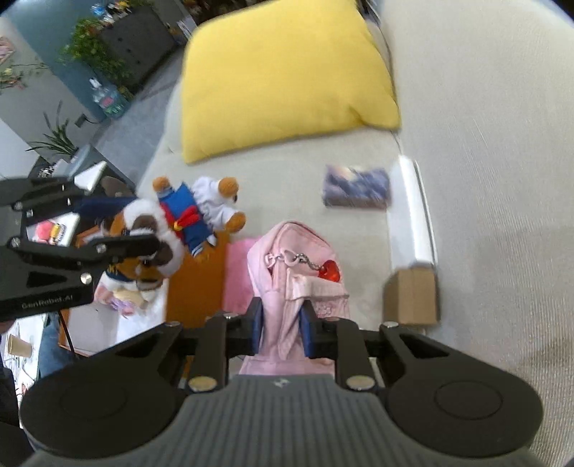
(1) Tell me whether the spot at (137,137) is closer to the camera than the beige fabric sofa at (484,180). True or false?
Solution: false
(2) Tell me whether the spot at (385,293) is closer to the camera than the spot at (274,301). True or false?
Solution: false
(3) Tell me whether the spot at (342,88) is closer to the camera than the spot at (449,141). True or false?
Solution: false
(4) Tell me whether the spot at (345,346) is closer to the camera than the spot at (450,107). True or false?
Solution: true
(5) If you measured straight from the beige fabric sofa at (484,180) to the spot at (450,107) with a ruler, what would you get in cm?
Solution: 11.4 cm
